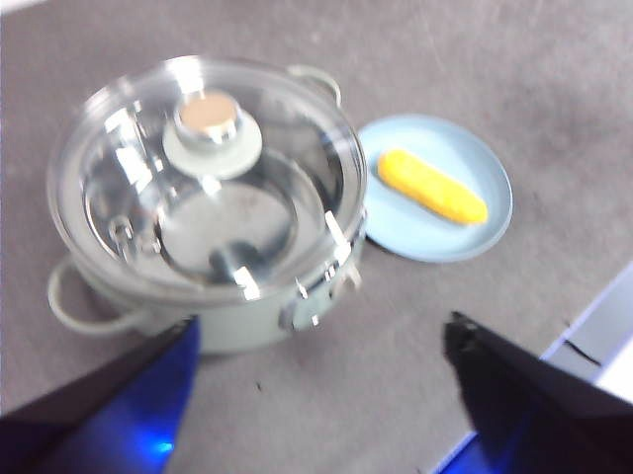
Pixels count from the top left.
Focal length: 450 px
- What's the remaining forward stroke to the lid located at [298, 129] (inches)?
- About 12.5 in along the axis.
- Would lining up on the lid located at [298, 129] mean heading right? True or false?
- false
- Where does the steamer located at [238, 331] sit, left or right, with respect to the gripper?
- It's left for the steamer located at [238, 331].
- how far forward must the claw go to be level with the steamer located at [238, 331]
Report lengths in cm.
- Around 18.5 cm to go.
